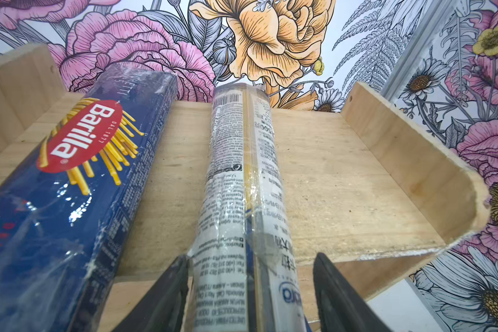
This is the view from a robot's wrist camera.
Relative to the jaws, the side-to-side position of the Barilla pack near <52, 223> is 9.1 cm left.
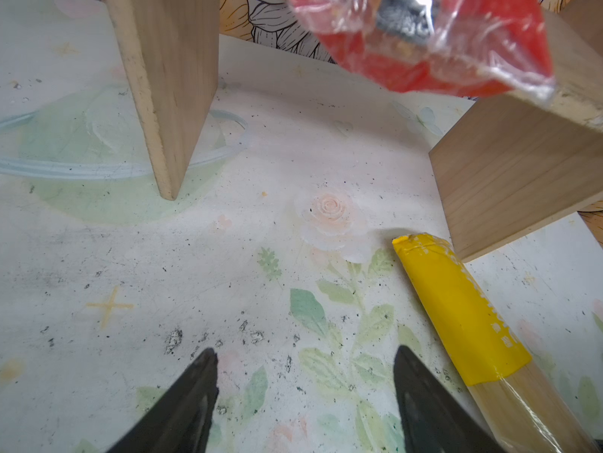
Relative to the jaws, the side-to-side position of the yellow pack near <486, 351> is 17.4 cm right.
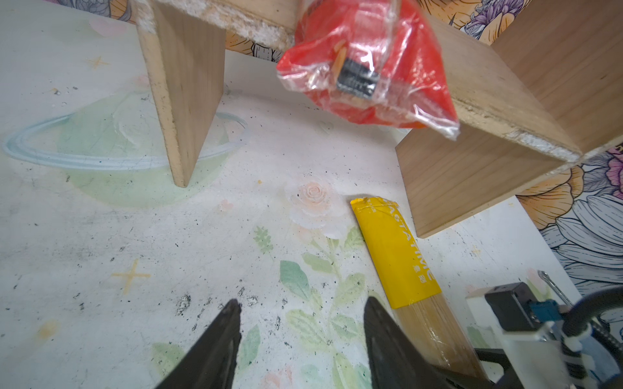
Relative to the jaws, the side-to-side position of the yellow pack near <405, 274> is 14.3 cm right.
